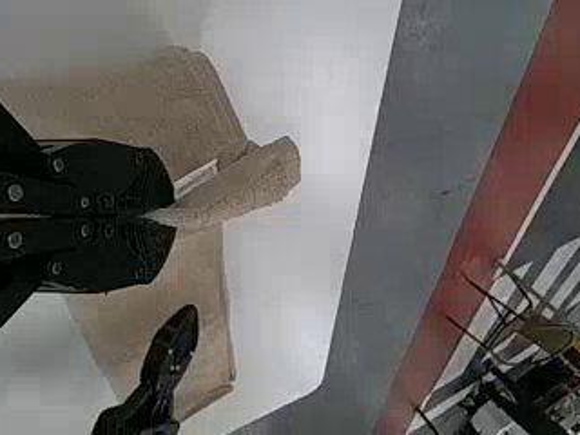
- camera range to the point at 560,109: 2.289 m.
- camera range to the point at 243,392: 0.756 m.
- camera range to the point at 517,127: 2.173 m.
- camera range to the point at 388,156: 1.791 m.
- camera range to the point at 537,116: 2.209 m.
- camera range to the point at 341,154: 0.500 m.
